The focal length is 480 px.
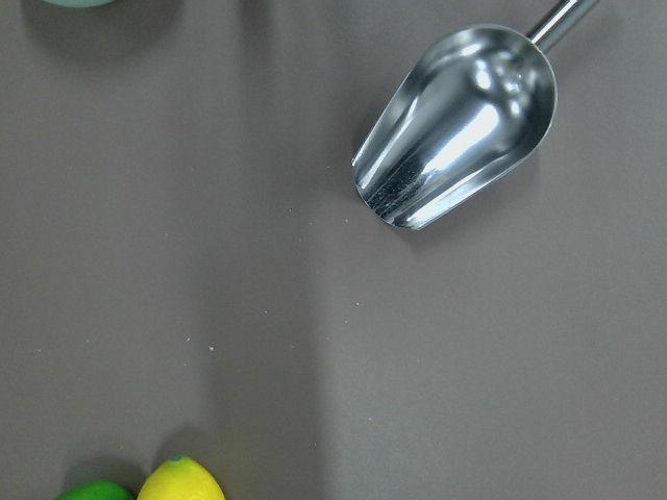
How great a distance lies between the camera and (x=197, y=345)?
0.37 m

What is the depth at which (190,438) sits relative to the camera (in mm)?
372

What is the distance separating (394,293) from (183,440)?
19.8 cm

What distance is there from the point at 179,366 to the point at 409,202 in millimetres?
214

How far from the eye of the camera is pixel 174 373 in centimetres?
37.3

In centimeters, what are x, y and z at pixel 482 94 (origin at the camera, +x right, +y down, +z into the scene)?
(10.0, -10.5, 32.8)

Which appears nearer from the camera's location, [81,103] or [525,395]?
[525,395]

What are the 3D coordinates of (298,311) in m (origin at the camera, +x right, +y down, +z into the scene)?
(-0.027, 0.048, 0.364)

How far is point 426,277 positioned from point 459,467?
0.464 ft

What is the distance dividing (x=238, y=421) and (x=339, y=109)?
249mm

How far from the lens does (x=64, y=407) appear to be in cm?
38.1

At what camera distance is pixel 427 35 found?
355 millimetres

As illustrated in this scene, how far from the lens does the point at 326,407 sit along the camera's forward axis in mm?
362

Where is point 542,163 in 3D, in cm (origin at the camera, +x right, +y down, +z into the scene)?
(14.9, -6.2, 34.7)

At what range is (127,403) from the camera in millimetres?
376

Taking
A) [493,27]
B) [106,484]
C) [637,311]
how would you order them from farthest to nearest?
1. [106,484]
2. [637,311]
3. [493,27]

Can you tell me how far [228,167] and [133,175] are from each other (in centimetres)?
7.6

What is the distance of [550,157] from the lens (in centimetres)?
34.6

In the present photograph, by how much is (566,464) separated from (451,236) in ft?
0.60

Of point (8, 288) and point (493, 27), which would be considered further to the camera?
point (8, 288)

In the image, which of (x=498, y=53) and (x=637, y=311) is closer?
(x=498, y=53)

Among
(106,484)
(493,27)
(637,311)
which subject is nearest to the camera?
(493,27)

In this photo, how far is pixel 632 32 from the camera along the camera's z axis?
0.34m
